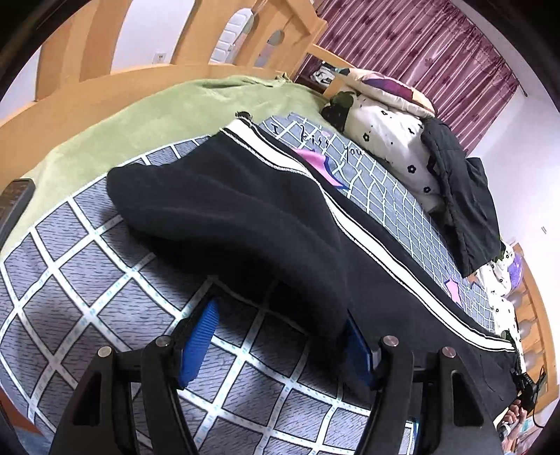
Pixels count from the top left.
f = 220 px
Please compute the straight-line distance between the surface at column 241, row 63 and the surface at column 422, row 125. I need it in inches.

around 24.1 in

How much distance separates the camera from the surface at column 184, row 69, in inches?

around 10.8 in

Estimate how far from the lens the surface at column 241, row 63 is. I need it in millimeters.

around 436 mm

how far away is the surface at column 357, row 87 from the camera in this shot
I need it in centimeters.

around 55.9 cm

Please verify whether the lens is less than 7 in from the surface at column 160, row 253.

yes

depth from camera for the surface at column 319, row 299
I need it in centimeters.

around 10.2 cm

